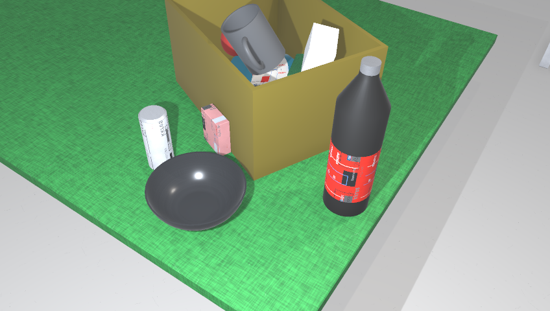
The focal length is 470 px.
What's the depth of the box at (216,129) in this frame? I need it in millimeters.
955
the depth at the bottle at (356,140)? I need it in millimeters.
761
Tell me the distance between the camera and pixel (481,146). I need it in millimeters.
2067
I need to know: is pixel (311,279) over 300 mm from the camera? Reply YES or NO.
YES
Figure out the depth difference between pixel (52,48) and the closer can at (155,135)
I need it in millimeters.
401
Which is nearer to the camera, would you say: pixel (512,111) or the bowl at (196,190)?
bowl at (196,190)
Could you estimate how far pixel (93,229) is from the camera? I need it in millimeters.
1692
